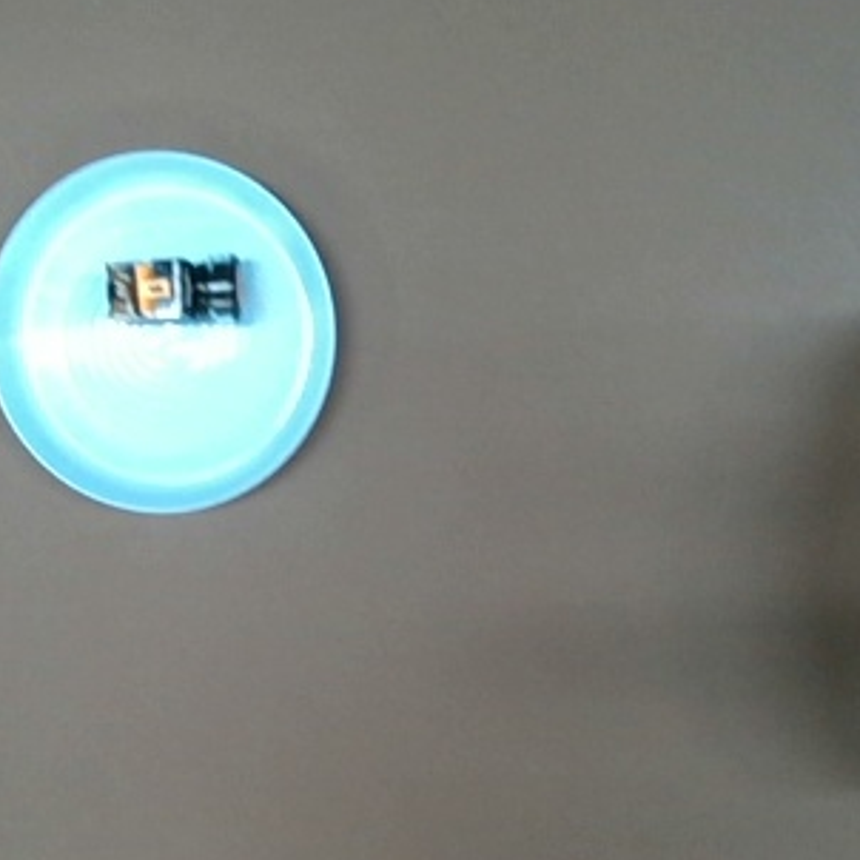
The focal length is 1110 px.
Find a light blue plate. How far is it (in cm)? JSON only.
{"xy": [146, 417], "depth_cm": 59.5}
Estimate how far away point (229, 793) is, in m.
0.630
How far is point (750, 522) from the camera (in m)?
0.586
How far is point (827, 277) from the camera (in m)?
0.564
